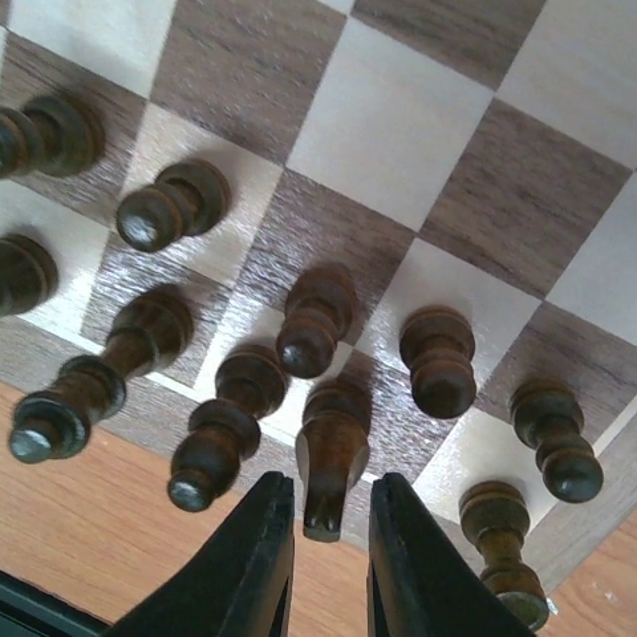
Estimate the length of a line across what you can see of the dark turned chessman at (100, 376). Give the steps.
Real size ≈ 1.1 cm
Edge pixels: (81, 356), (124, 403)
Size in the image = √((124 − 81)² + (403 − 356)²) = 64 px
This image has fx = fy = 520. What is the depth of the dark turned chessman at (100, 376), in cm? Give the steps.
Depth = focal length × real size ÷ size in the image = 520 × 1.1 ÷ 64 = 8.9 cm
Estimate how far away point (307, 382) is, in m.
0.125
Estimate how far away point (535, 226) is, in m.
0.104
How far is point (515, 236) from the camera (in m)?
0.106
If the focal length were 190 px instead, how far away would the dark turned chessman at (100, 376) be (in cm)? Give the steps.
Depth = focal length × real size ÷ size in the image = 190 × 1.1 ÷ 64 = 3.3 cm
